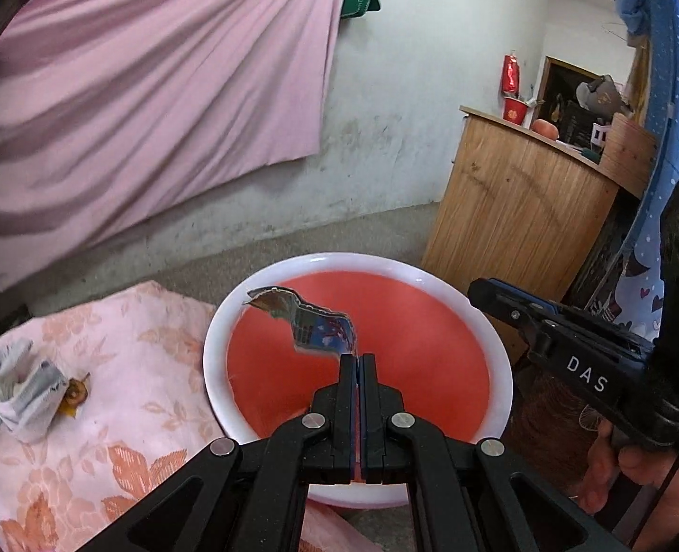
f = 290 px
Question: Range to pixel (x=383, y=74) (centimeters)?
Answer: Approx. 114 centimeters.

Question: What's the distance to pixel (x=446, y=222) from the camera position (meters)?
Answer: Approx. 0.70 meters.

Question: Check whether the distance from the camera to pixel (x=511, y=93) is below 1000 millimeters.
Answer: No.

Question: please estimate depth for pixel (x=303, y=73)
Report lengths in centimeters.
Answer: Approx. 86 centimeters.

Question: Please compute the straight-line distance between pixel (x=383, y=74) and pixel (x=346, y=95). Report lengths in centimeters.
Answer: Approx. 25 centimeters.

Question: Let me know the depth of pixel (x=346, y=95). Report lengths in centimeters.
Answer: Approx. 110 centimeters.

